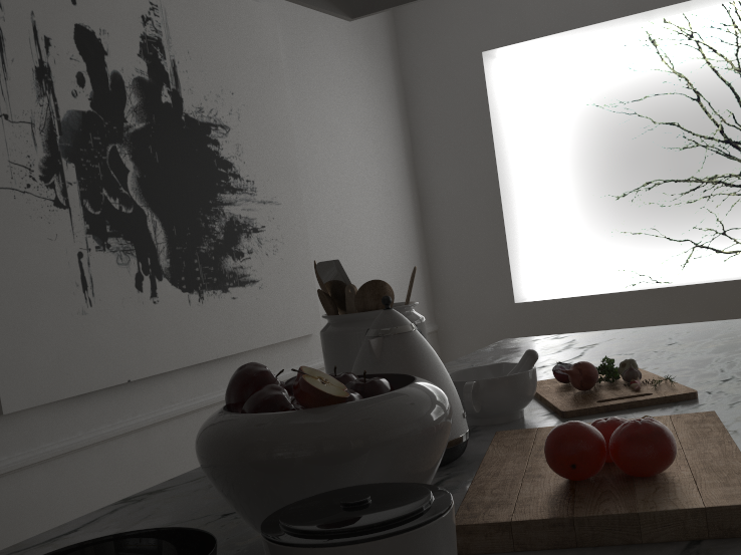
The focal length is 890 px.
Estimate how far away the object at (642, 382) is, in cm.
152.9
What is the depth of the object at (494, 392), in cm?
146.0
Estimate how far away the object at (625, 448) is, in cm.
99.0
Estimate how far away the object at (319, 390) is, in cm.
87.9
